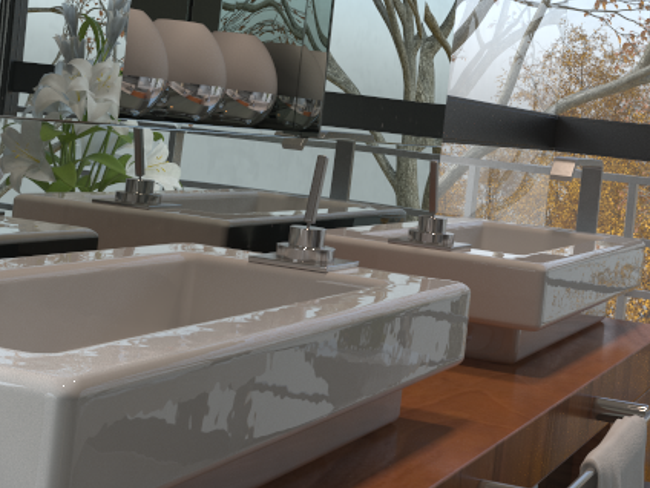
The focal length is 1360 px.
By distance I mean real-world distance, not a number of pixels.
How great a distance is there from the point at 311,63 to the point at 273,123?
0.35 ft

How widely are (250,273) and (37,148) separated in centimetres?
25

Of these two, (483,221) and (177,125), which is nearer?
(177,125)

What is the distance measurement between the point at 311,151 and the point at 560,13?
3389 millimetres

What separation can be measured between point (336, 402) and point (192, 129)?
659 millimetres

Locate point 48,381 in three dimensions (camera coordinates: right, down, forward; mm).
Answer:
(-152, 74, 774)

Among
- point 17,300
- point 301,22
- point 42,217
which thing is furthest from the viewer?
point 301,22

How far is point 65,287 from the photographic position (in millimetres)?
1263

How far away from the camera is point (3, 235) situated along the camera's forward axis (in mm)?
1363

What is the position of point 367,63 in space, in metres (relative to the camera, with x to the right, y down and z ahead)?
(0.07, -0.28, 2.12)

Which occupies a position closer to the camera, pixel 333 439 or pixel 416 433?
pixel 333 439

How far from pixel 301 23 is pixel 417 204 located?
59 centimetres

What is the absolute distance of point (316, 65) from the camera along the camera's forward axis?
199 cm

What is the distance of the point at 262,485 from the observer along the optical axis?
1.15m

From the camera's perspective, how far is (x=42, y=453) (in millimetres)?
771

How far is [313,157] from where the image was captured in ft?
6.64

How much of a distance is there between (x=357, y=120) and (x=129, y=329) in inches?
32.4

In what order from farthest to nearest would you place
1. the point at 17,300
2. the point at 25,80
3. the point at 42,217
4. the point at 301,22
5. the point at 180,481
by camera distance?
the point at 301,22 > the point at 42,217 > the point at 25,80 > the point at 17,300 > the point at 180,481

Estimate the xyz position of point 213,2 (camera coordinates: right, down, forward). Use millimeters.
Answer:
(-168, -365, 2049)

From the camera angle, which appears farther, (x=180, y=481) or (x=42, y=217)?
(x=42, y=217)

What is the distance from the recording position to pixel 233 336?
37.9 inches

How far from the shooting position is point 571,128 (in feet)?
11.3

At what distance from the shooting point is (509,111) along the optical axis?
305cm
